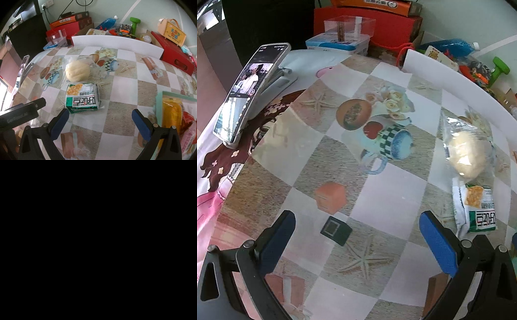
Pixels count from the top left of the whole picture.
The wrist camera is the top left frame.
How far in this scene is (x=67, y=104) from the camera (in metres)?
0.126

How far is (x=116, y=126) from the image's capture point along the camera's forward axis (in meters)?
0.127

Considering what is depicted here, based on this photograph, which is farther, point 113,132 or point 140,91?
point 140,91

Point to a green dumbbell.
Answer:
(134, 23)

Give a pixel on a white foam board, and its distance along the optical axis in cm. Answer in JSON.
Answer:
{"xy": [117, 43], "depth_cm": 25.7}

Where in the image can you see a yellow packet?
[172, 114]

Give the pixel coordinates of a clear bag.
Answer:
[77,72]

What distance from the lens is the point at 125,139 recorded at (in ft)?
0.365

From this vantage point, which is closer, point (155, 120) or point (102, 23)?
point (155, 120)

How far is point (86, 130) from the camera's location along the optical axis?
126 millimetres

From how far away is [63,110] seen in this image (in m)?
0.093

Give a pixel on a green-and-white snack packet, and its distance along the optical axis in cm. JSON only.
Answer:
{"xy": [83, 97], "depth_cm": 13.3}

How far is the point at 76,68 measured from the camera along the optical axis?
147 millimetres

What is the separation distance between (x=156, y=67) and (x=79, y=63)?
0.234 metres

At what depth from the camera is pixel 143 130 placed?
0.066 metres

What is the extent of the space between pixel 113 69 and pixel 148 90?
10.8cm

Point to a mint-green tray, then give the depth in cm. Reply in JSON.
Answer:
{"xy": [158, 98], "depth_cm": 12.7}

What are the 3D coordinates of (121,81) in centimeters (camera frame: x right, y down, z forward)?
(5.3, -1.2, 17.6)

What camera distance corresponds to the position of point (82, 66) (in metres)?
0.150

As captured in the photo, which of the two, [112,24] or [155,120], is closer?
[155,120]

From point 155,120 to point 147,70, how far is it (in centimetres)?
14.1

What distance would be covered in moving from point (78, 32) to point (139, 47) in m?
0.306

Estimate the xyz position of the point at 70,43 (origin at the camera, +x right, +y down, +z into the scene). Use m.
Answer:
(-0.196, -0.299, 0.425)
